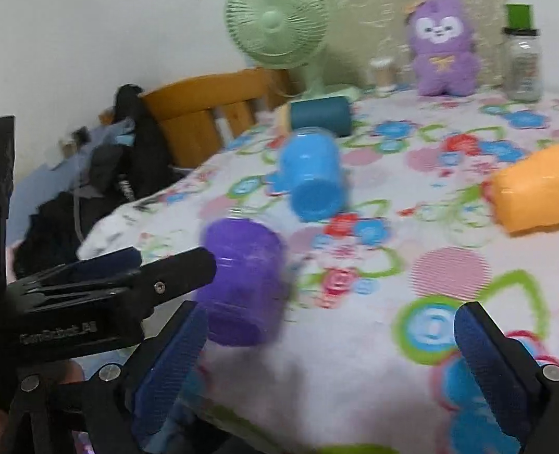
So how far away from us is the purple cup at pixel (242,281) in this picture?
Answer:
0.191 metres
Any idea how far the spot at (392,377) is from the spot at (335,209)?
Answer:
0.178 metres
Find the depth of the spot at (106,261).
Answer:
0.206 metres
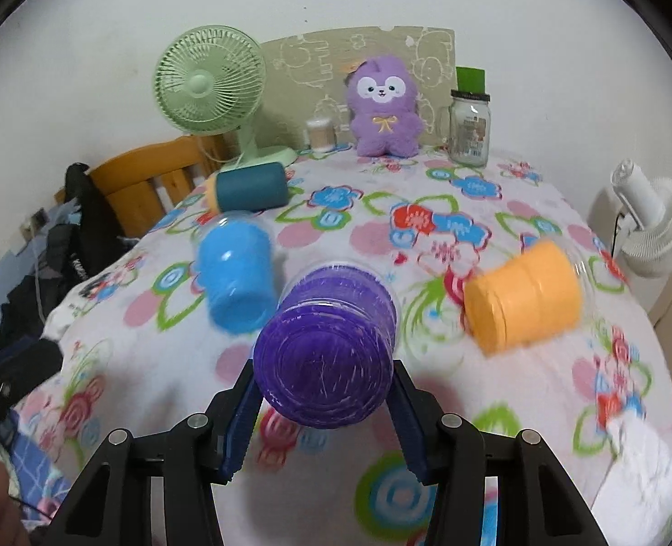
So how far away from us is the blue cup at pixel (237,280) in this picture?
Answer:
0.185 metres
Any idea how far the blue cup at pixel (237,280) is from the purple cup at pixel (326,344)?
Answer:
0.114 metres
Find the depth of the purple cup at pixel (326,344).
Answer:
0.092 metres
